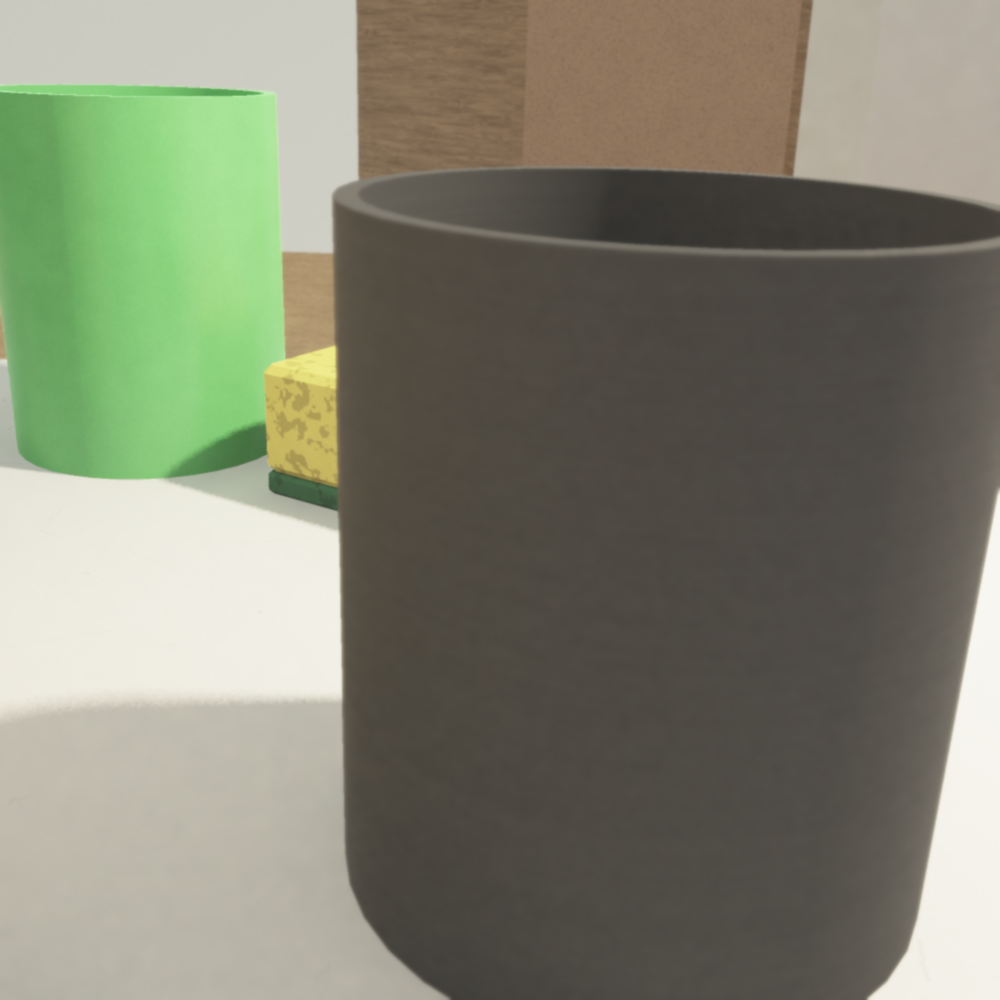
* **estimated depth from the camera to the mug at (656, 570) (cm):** 11.9
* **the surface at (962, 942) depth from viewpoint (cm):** 16.2
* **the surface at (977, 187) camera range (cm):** 204.3
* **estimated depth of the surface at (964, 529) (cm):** 13.1
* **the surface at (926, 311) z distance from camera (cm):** 11.4
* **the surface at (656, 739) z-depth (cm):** 12.6
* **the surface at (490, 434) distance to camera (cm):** 12.1
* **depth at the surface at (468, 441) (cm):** 12.3
